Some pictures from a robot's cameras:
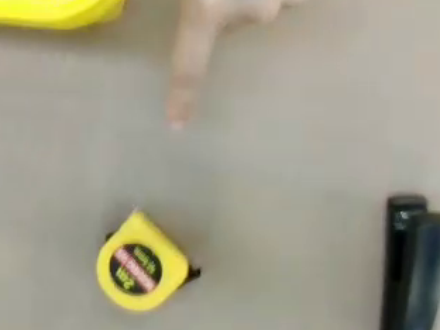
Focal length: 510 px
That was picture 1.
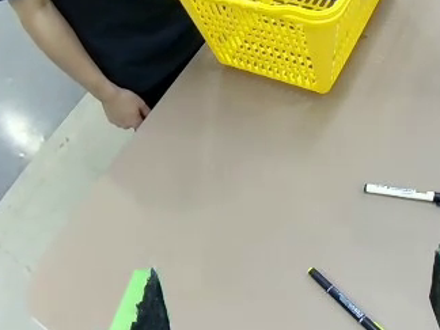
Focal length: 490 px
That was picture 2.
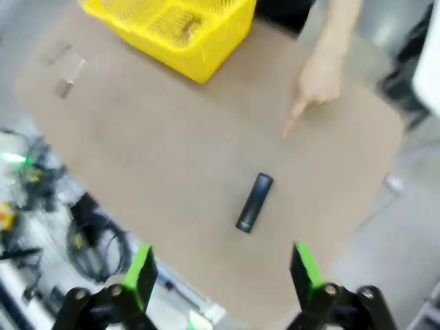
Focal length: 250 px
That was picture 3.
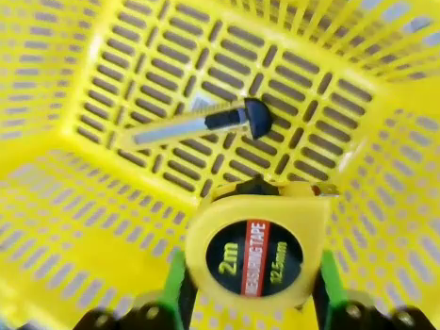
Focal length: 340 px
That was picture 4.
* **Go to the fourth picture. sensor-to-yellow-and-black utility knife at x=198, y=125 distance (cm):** 30.0
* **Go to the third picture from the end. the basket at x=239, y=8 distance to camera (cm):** 56.6
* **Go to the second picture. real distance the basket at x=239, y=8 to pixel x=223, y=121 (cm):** 18.7
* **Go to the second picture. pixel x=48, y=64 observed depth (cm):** 233.3
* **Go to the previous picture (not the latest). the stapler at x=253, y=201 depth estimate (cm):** 44.5
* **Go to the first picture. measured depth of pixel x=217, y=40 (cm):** 36.4
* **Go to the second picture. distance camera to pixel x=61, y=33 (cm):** 84.4
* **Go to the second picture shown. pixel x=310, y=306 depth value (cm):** 54.3
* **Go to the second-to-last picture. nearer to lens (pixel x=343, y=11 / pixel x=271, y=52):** pixel x=343, y=11
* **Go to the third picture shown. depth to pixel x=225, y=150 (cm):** 51.7
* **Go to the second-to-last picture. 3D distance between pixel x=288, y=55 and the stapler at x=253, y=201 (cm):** 35.6
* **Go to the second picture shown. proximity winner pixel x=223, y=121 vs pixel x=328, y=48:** pixel x=328, y=48
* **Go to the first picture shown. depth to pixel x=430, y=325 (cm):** 34.0
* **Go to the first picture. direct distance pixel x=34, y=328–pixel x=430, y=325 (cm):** 30.5
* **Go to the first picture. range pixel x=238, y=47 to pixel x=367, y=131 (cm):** 11.3
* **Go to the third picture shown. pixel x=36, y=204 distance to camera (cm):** 72.4
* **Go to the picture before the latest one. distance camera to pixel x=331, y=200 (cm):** 47.4
